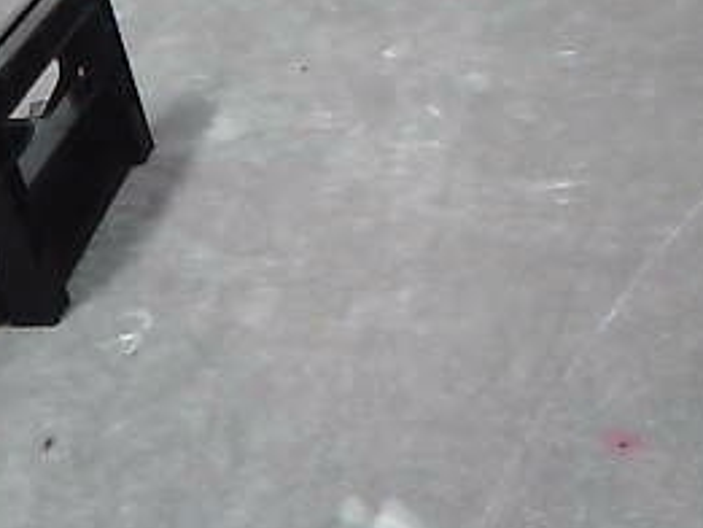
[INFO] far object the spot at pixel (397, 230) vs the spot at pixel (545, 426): The spot at pixel (397, 230)
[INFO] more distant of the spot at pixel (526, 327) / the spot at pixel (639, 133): The spot at pixel (639, 133)
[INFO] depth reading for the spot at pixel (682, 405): 31 centimeters
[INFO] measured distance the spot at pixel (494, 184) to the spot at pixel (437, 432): 13 centimeters
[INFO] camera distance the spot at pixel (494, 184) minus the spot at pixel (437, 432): 10 centimeters
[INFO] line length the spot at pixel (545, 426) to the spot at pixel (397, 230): 11 centimeters
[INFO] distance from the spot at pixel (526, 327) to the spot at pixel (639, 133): 12 centimeters
